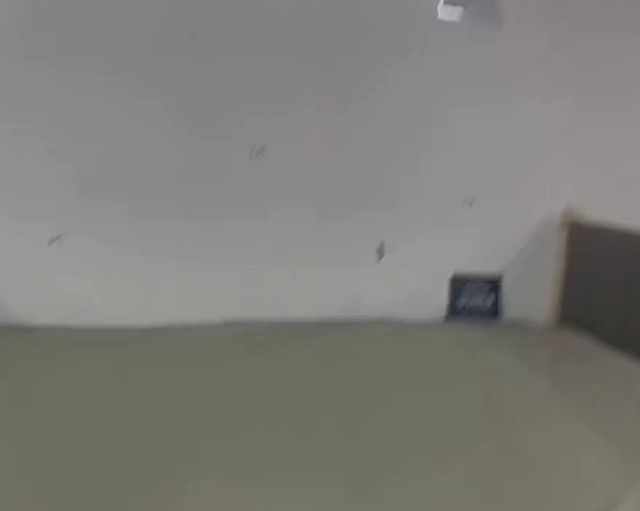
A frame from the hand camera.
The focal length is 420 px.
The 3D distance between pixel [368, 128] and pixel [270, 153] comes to 0.286 m.
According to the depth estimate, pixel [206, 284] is 1.176 m from the camera.
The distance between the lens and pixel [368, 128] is 1.183 m.
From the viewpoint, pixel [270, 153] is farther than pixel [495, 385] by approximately 0.436 m.
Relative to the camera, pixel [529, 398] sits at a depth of 0.674 m.
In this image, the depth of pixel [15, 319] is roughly 1.121 m.
